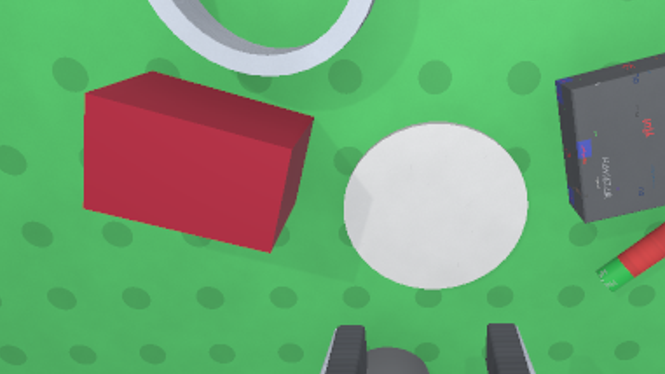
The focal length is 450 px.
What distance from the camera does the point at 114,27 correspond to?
0.717 feet

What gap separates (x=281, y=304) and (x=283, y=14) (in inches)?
6.20

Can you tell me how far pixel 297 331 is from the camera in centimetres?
27.6

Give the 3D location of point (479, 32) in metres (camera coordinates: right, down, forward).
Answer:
(0.066, -0.069, 0.193)

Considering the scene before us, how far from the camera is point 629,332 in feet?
0.80

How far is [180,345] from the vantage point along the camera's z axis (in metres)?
0.29

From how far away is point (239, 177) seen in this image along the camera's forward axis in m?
0.19

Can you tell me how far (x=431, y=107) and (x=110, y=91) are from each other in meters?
0.13

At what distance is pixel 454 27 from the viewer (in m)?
0.19

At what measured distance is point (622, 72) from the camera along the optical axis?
175 millimetres

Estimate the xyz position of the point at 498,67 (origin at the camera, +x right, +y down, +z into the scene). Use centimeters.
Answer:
(7.7, -5.5, 19.8)

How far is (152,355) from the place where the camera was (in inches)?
11.71

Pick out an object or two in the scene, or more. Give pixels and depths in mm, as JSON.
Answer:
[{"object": "box", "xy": [636, 133], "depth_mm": 176}, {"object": "block", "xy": [192, 159], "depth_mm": 185}, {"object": "coaster", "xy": [435, 205], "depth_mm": 226}, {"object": "battery", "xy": [644, 254], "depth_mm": 210}]
